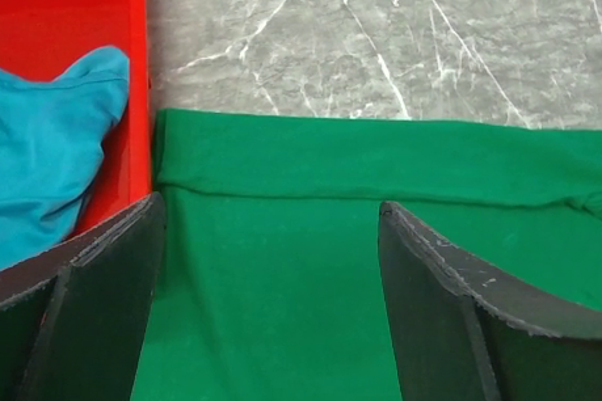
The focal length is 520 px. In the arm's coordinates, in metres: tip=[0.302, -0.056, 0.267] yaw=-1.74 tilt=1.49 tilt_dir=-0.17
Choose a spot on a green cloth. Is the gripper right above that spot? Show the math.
Green cloth: pixel (268, 362)
Going straight down, the gripper lands at: (252, 380)
Offset right in the image: about 0.010 m
Offset up in the image: about 0.012 m
Image right, in the arm's axes = (cos(yaw), sin(yaw)) = (cos(-1.74), sin(-1.74)) = (-0.168, -0.986)
Image up, in the arm's axes = (-sin(yaw), cos(yaw)) = (0.986, -0.168)
Move = offset right * image right + offset up * image up = 0.010 * (-0.168, -0.986) + 0.012 * (0.986, -0.168) = (0.010, -0.012) m
Target = tip + move = (0.302, -0.056) + (0.010, -0.012) = (0.312, -0.068) m
Length of the move = sqrt(0.010^2 + (-0.012)^2) = 0.016 m
Lined up (within 0.02 m)? 0.016 < 0.02, so yes
